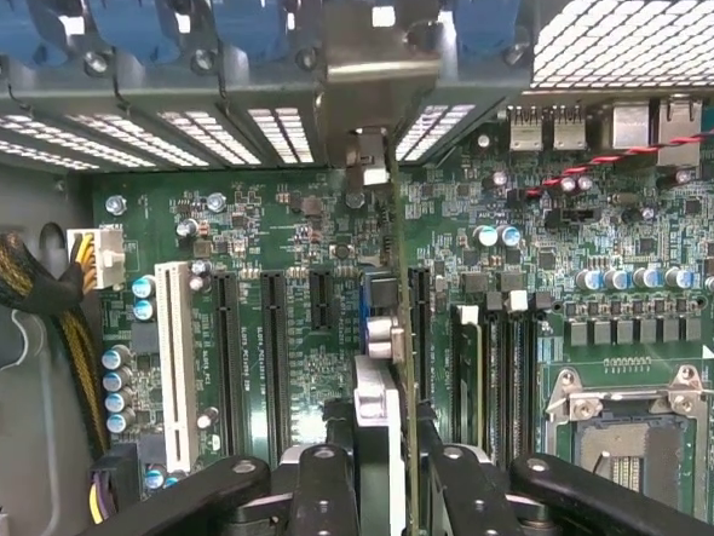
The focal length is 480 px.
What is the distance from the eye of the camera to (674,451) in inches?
8.50

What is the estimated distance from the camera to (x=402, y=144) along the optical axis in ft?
0.512

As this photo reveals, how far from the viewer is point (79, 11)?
0.291 feet

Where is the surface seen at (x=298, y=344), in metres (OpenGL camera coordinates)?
(-0.025, -0.033, -0.207)

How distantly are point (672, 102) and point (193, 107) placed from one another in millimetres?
173

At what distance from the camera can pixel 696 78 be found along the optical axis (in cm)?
16.0

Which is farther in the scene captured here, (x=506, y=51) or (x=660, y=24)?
(x=660, y=24)

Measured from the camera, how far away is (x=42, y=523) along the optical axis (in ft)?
0.567

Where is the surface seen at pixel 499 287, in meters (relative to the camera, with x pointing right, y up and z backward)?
(0.061, -0.008, -0.206)

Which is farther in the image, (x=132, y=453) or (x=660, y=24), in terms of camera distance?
(x=132, y=453)

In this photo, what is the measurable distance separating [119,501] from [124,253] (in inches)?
3.93

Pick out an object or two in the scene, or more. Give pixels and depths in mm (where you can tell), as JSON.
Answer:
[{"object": "gpu", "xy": [383, 334]}, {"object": "green motherboard", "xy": [276, 214], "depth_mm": 203}]

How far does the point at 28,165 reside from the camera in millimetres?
159

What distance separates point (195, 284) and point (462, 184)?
11.9 centimetres

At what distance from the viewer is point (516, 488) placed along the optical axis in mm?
95

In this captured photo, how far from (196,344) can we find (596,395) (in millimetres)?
177

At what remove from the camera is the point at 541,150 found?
0.191 m

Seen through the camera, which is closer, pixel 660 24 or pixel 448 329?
pixel 660 24
